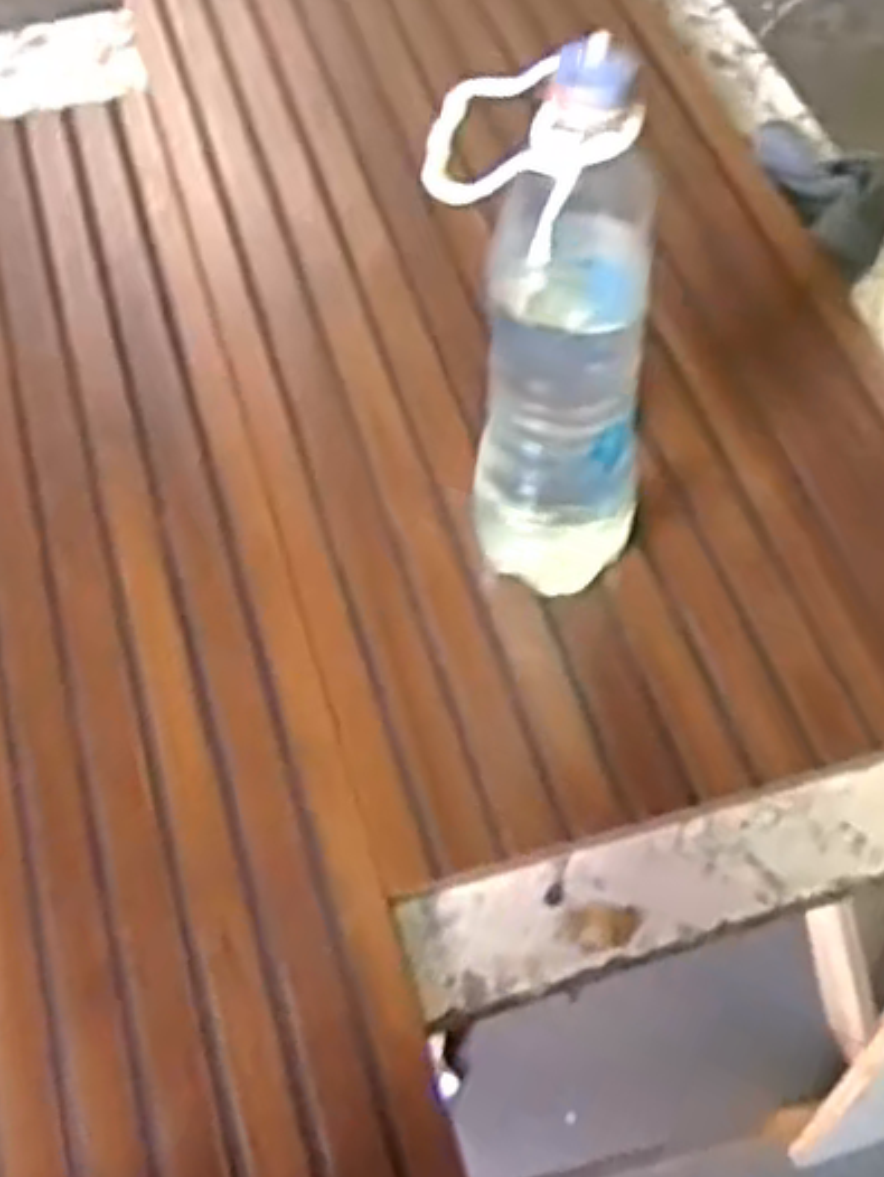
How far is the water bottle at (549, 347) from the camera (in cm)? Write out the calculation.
Edges: (521, 72), (596, 580)
Real span ≈ 23.1 cm
Span in the image = √((596 - 521)² + (580 - 72)²) = 514 px
Focal length ≈ 1400 px
Depth = focal length × real span / span in the image = 1400 × 23.1 / 514 = 62.9 cm
